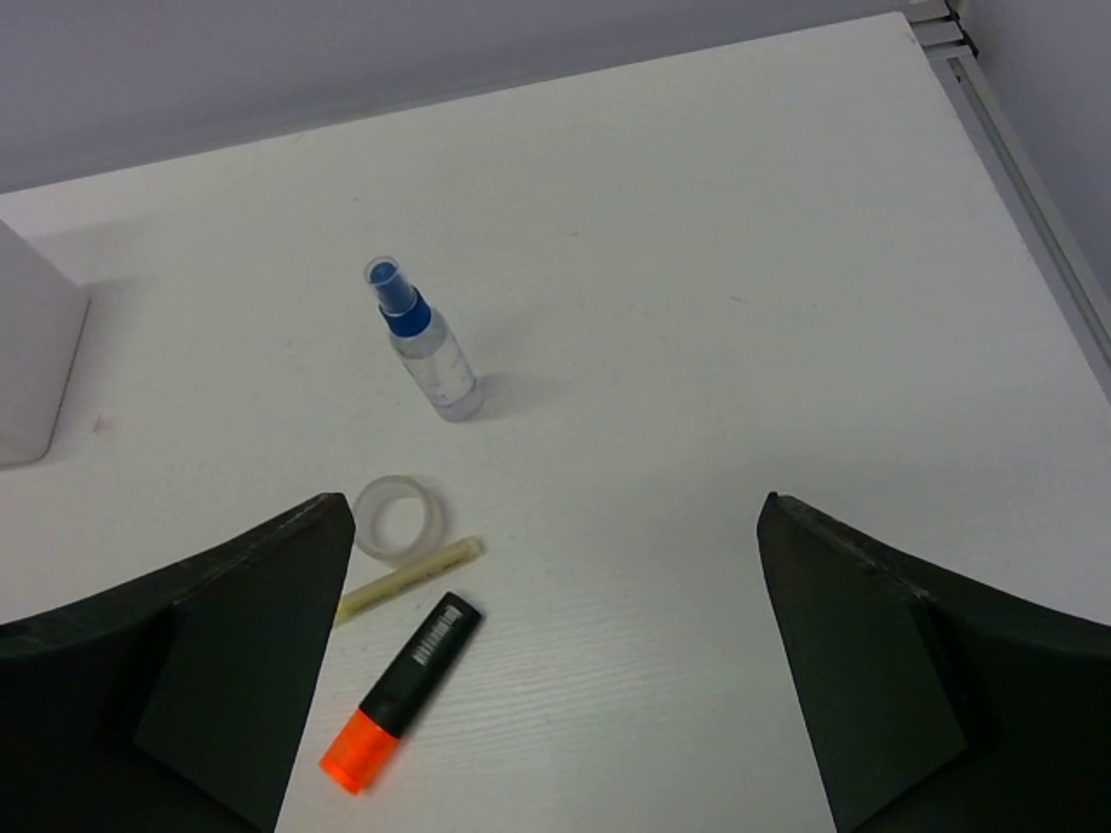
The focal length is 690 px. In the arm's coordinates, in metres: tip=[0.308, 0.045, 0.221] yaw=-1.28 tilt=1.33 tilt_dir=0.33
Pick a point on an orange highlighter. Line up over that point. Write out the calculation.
Orange highlighter: at (356, 755)
Spot straight below the gripper: (624, 654)
Gap right in the picture ≈ -0.132 m
Gap up in the picture ≈ -0.048 m
Picture right, in the arm's axes = (cos(yaw), sin(yaw)) = (cos(-1.28), sin(-1.28)) = (0.287, -0.958)
Picture up, in the arm's axes = (-sin(yaw), cos(yaw)) = (0.958, 0.287)
Move = gap right × picture right + gap up × picture up = -0.132 × (0.287, -0.958) + (-0.048) × (0.958, 0.287) = (-0.084, 0.113) m
Goal = tip + move = (0.308, 0.045) + (-0.084, 0.113) = (0.224, 0.158) m
Length of the move = √((-0.084)² + 0.113²) = 0.141 m
Lined up to begin with (within 0.02 m)? 0.141 ≥ 0.02, so no
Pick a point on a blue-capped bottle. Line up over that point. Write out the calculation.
Blue-capped bottle: at (426, 346)
Spot straight below the gripper: (624, 654)
Gap right in the picture ≈ -0.090 m
Gap up in the picture ≈ 0.142 m
Picture right, in the arm's axes = (cos(yaw), sin(yaw)) = (cos(-1.28), sin(-1.28)) = (0.287, -0.958)
Picture up, in the arm's axes = (-sin(yaw), cos(yaw)) = (0.958, 0.287)
Move = gap right × picture right + gap up × picture up = -0.090 × (0.287, -0.958) + 0.142 × (0.958, 0.287) = (0.110, 0.127) m
Goal = tip + move = (0.308, 0.045) + (0.110, 0.127) = (0.418, 0.172) m
Length of the move = √(0.110² + 0.127²) = 0.168 m
Lined up to begin with (within 0.02 m)? 0.168 ≥ 0.02, so no
